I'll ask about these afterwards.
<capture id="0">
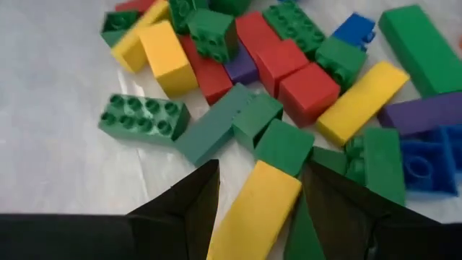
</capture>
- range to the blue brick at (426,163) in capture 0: 0.138 m
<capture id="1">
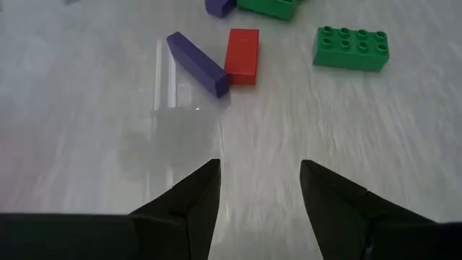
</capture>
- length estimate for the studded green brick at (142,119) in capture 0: 0.066 m
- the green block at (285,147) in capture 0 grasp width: 0.030 m
